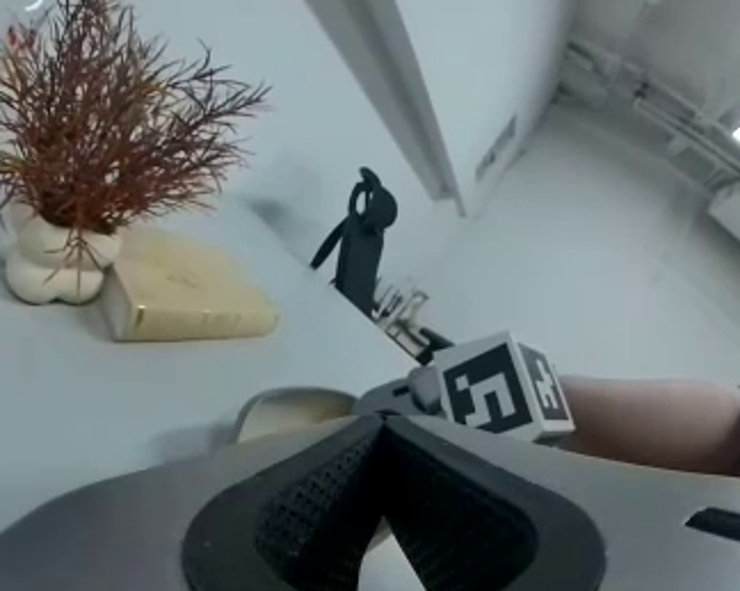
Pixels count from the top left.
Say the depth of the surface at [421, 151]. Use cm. 182.6 centimetres.
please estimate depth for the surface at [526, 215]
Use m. 3.000 metres.
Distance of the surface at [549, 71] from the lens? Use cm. 218.6 centimetres.
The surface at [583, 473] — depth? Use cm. 7.0 centimetres.
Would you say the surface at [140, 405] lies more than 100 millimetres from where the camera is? Yes.
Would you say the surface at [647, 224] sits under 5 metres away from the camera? Yes.
